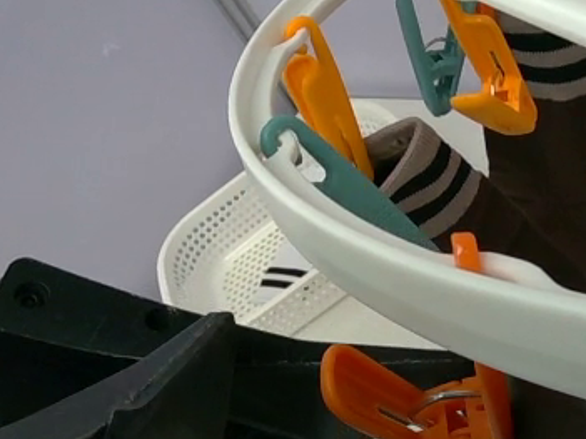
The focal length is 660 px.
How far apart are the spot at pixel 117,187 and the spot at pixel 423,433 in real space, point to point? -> about 84.3 centimetres
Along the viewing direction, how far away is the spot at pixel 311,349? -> about 15.2 centimetres
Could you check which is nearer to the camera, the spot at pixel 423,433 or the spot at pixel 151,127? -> the spot at pixel 423,433
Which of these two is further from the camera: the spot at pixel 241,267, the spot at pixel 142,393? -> the spot at pixel 241,267
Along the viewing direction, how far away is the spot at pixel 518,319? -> about 8.7 centimetres
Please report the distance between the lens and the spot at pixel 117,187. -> about 93.0 centimetres
